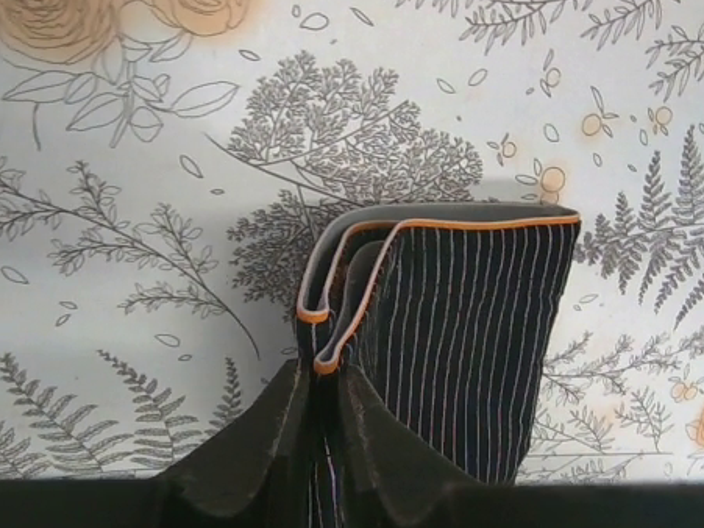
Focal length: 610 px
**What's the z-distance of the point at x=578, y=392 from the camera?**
28.5 cm.

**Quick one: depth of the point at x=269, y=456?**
8.6 cm.

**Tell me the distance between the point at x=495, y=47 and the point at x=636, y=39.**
5.8 cm.

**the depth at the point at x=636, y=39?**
22.8 cm.

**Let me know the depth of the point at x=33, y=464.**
20.3 cm.

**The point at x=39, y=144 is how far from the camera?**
17.1 cm.

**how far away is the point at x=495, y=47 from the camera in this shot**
21.0 cm.

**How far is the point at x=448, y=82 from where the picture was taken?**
20.8 cm.

